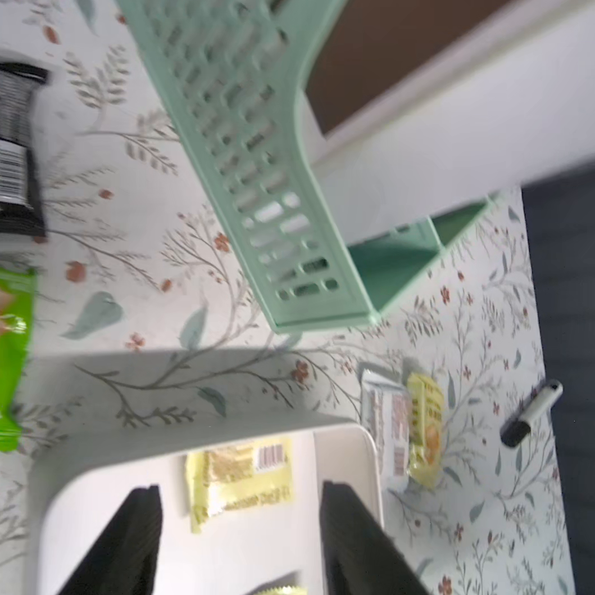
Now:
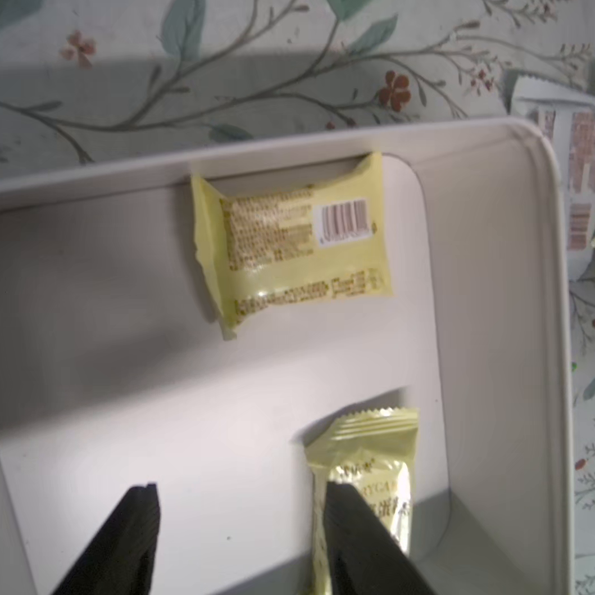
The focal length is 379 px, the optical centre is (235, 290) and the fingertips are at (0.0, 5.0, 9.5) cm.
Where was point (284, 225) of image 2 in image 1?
[237, 459]
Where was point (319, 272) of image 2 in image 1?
[254, 489]
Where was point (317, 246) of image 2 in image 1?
[254, 472]
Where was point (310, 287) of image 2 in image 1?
[248, 499]
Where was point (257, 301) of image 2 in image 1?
[217, 508]
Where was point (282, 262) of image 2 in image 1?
[234, 483]
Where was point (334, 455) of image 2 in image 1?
out of view
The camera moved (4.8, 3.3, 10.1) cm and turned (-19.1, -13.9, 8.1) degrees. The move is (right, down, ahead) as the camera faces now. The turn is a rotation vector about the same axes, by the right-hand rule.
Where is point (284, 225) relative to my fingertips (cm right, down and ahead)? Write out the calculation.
In image 1: (237, 459)
Lens distortion: small, but non-square pixels can throw off triangulation
Estimated depth ~ 13.1 cm
Right of the camera = (x - centre x) * depth / focal length = (284 - 235) * 13.1 / 379 = 1.7 cm
Down from the camera = (y - centre y) * depth / focal length = (225 - 290) * 13.1 / 379 = -2.2 cm
From the fingertips = (right, down, depth) - fingertips = (1.7, -2.2, 13.1) - (0.0, 5.0, 9.5) = (1.7, -7.2, 3.6) cm
Between the fingers? no
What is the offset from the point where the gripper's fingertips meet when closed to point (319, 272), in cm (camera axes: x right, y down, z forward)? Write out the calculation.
In image 1: (254, 489)
Lens distortion: small, but non-square pixels can throw off triangulation
Estimated depth ~ 13.7 cm
Right of the camera = (x - centre x) * depth / focal length = (319 - 235) * 13.7 / 379 = 3.0 cm
Down from the camera = (y - centre y) * depth / focal length = (272 - 290) * 13.7 / 379 = -0.7 cm
From the fingertips = (right, down, depth) - fingertips = (3.0, -0.7, 13.7) - (0.0, 5.0, 9.5) = (3.0, -5.7, 4.2) cm
Between the fingers? no
